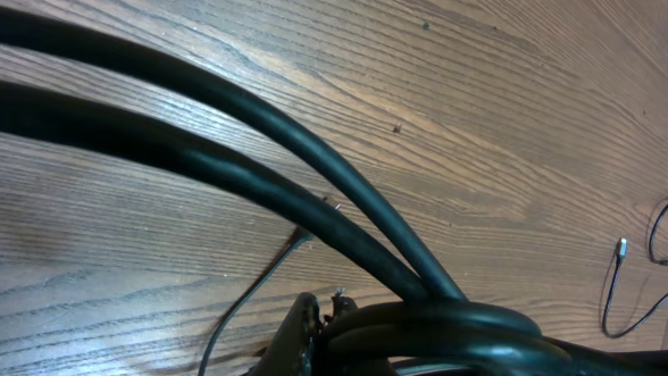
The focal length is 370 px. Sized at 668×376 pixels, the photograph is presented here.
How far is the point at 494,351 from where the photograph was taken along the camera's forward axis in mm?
66

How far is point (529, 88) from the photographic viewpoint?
40.7 cm

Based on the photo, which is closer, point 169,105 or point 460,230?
point 169,105

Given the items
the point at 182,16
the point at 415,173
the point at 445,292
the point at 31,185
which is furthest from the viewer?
the point at 415,173

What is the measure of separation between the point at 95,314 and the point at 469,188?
33.4cm

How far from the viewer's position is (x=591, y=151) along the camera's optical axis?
0.490 m

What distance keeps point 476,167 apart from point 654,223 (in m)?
0.471

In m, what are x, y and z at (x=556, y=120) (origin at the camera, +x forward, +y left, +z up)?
(0.440, -0.266, 0.080)

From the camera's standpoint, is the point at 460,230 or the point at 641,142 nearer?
the point at 460,230

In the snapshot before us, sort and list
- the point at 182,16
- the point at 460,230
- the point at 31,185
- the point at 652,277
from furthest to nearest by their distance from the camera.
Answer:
the point at 652,277 > the point at 460,230 > the point at 182,16 > the point at 31,185

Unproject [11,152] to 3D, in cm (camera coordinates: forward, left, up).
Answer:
(19.5, 17.3, 1.9)

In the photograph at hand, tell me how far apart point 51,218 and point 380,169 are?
0.232 m

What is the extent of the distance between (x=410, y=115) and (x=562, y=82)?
23.9 cm

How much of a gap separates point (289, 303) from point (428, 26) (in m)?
0.265

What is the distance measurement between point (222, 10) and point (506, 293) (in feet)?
1.370

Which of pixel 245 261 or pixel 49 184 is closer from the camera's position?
pixel 49 184

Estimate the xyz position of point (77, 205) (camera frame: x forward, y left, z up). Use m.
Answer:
(0.214, 0.150, -0.010)

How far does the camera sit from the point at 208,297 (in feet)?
0.855

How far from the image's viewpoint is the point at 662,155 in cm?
60.1

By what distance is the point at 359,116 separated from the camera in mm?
302

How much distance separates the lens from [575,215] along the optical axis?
49.2cm

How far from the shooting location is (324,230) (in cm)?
6.7

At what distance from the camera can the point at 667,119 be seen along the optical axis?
592 mm
